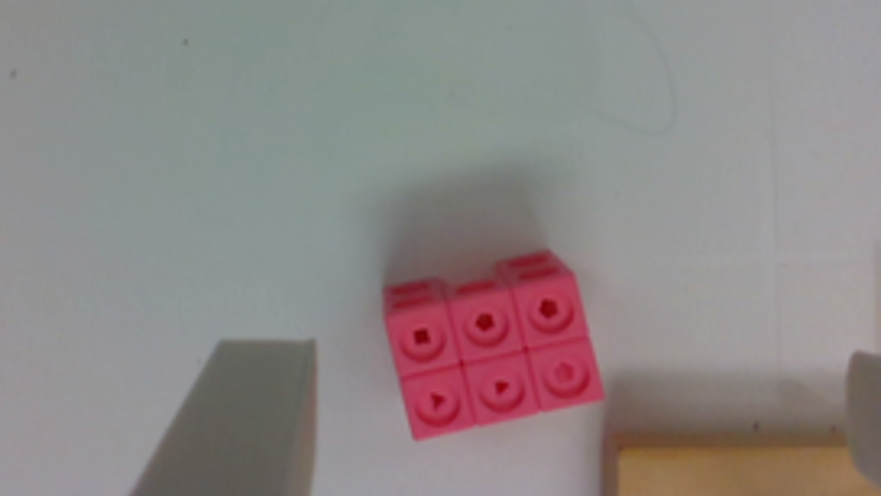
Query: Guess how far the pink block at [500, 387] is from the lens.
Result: 30 cm
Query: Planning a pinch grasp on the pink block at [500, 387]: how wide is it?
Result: 2 cm
